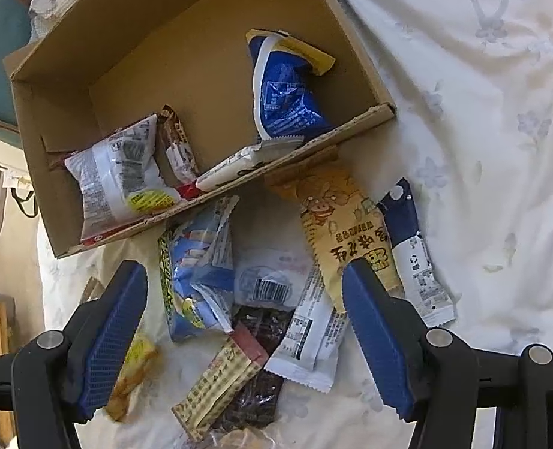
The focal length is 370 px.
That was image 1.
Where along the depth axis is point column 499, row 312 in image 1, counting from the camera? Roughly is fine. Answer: Close to 180mm.
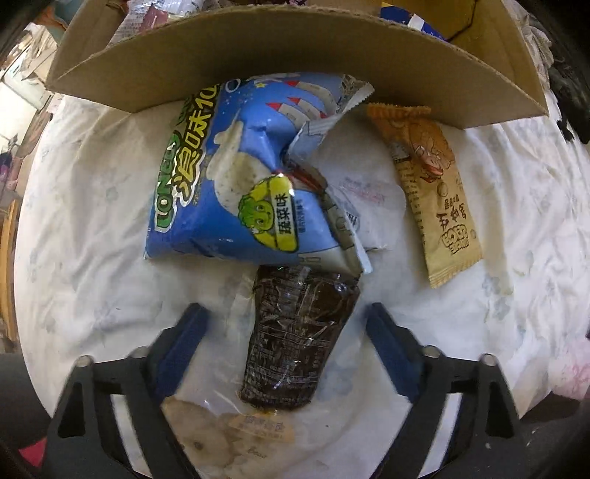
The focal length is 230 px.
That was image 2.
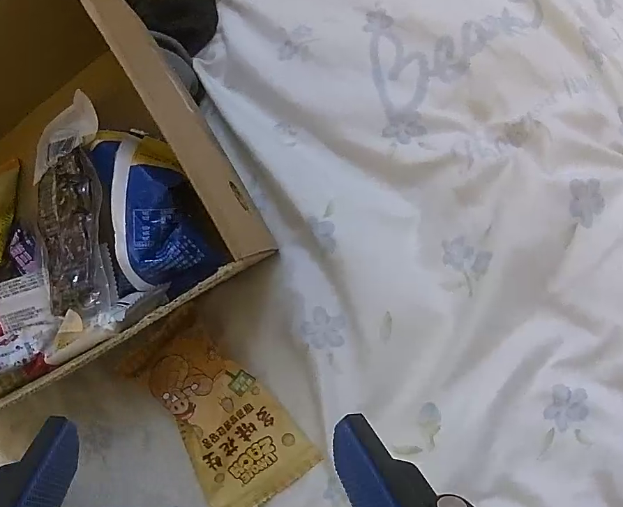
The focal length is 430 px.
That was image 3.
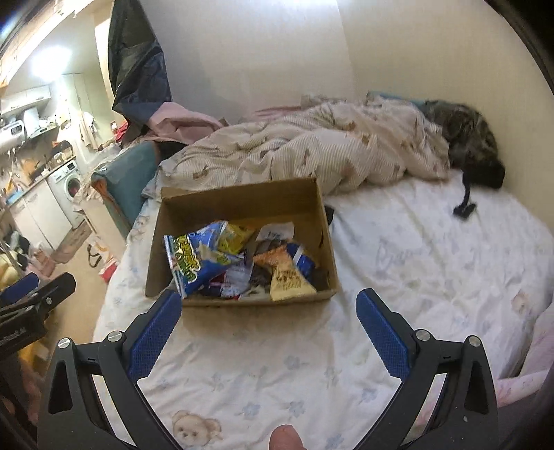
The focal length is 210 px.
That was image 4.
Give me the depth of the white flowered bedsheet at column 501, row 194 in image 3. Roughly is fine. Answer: Around 195mm.
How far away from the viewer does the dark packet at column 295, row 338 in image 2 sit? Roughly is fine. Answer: About 83mm from the camera.
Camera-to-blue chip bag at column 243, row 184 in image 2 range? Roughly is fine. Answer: The depth is 62mm.
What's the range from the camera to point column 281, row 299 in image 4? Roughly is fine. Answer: Around 253mm.
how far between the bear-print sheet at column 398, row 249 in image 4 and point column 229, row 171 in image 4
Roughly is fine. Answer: Estimated: 581mm.
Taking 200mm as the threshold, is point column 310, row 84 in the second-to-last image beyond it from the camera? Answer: Yes
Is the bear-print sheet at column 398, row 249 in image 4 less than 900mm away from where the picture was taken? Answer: Yes
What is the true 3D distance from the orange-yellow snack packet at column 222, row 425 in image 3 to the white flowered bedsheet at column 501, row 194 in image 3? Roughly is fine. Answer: About 176mm, straight-line.
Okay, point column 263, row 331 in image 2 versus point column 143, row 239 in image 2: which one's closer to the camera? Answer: It's point column 263, row 331 in image 2.
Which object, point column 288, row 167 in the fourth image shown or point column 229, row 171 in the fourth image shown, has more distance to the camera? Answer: I think point column 229, row 171 in the fourth image shown.
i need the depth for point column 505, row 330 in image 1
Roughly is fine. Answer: Depth: 176mm.
